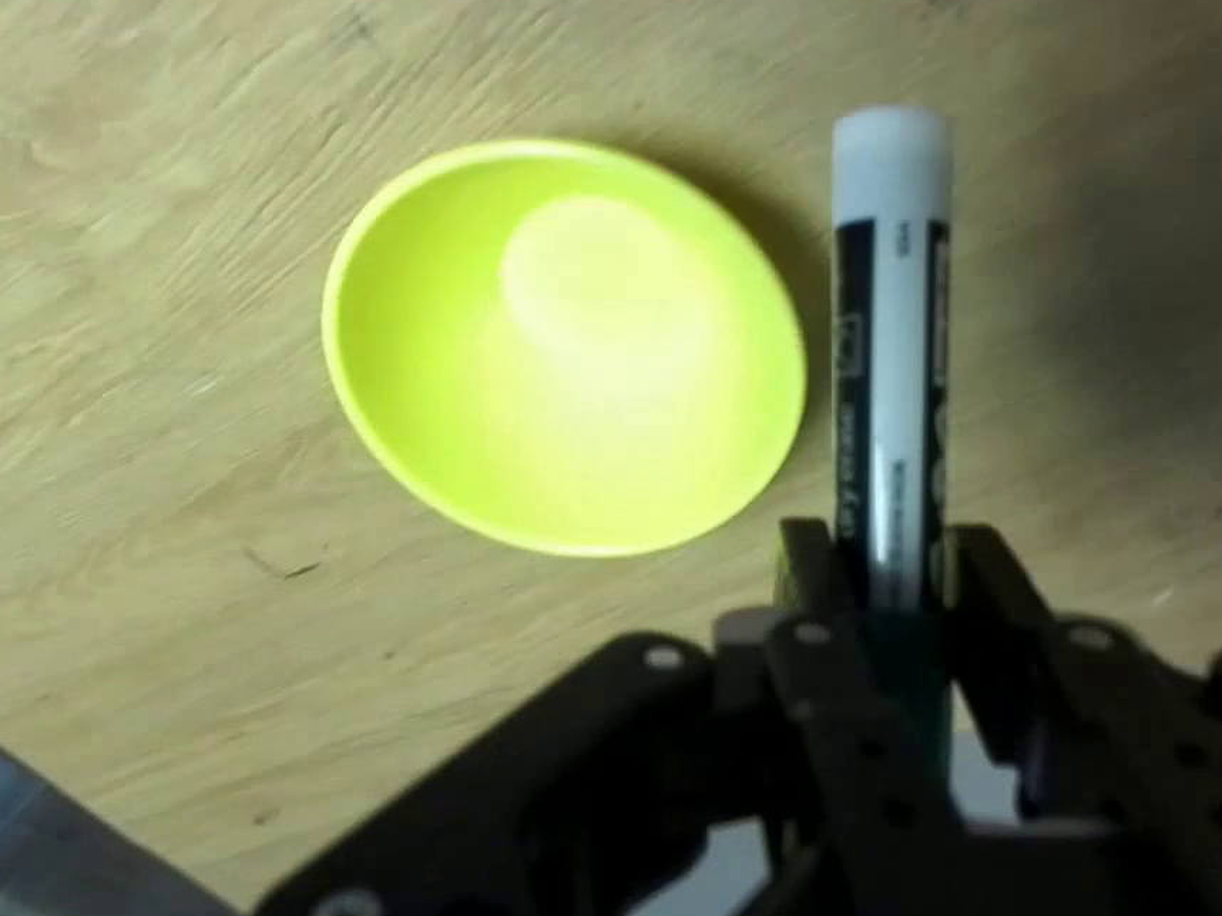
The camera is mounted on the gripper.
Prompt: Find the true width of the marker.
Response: 1.6 cm

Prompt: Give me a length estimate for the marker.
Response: 7.2 cm

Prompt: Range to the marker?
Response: 14.8 cm

